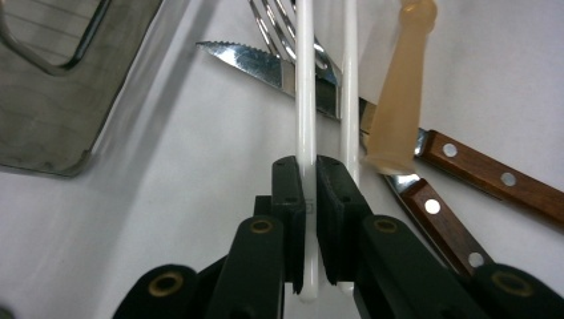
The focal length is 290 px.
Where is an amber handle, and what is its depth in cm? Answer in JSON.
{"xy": [475, 168], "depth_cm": 12.0}
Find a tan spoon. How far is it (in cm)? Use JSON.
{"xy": [394, 125], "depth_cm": 11.4}
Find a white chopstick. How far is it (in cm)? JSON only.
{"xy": [306, 152], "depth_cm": 9.1}
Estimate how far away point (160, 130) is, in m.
0.13
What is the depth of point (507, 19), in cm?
14.7
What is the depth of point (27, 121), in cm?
8.6
